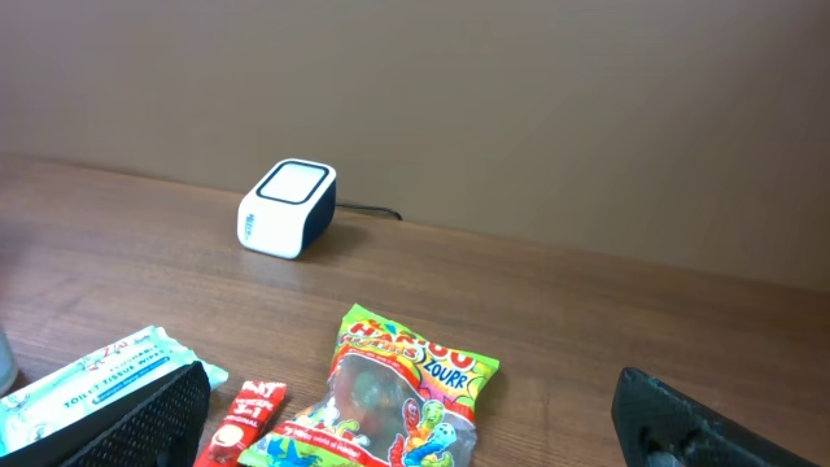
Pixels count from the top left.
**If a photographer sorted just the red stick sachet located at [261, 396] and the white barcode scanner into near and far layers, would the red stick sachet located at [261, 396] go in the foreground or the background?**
the foreground

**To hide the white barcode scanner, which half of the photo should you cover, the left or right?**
left

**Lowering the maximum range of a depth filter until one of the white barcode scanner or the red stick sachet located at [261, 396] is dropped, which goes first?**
the white barcode scanner

